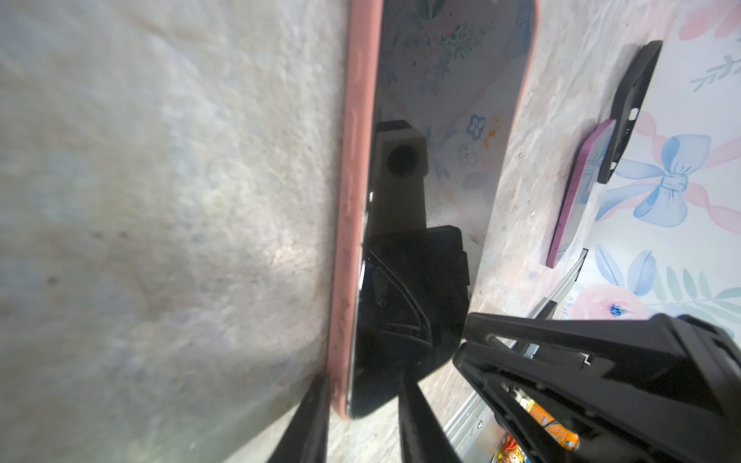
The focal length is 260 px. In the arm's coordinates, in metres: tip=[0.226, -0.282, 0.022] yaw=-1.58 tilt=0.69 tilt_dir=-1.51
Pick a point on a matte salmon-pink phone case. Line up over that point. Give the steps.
Matte salmon-pink phone case: pixel (366, 32)
Where the gripper would land: (357, 382)
Gap right in the picture ≈ 0.007 m
Gap up in the picture ≈ 0.102 m
Picture right, in the arm's axes = (cos(yaw), sin(yaw)) = (cos(-1.58), sin(-1.58)) = (-0.009, -1.000)
Picture up, in the arm's axes = (-sin(yaw), cos(yaw)) = (1.000, -0.009)
Move = gap right * picture right + gap up * picture up = 0.007 * (-0.009, -1.000) + 0.102 * (1.000, -0.009) = (0.102, -0.008) m
Goal = tip + move = (0.226, -0.282) + (0.102, -0.008) = (0.328, -0.290) m
Length of the move = sqrt(0.102^2 + (-0.008)^2) = 0.102 m
Lined up before the move (within 0.02 m)? 0.102 >= 0.02, so no
